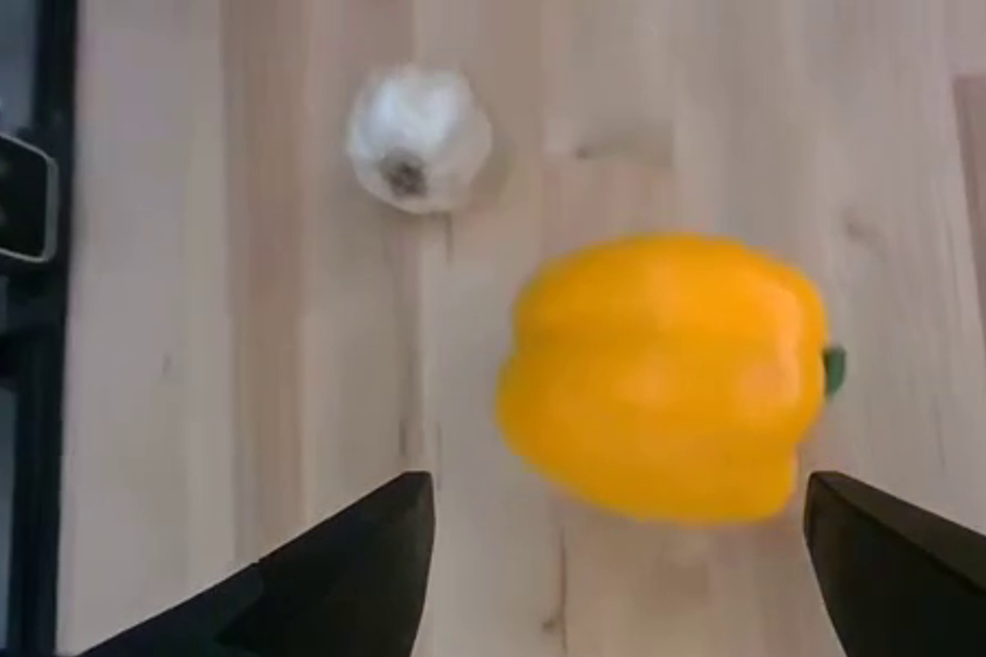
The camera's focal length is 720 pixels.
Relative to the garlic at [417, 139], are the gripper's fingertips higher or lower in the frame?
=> The gripper's fingertips are lower in the frame.
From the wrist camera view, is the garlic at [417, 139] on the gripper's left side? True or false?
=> True
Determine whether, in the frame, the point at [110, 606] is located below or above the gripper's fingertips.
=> The point at [110, 606] appears below the gripper's fingertips in the frame.
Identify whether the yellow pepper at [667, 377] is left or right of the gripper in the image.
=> That's right.
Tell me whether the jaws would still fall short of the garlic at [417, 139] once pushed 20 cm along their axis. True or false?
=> False
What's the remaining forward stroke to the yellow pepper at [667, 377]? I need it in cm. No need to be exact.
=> Around 6 cm to go.
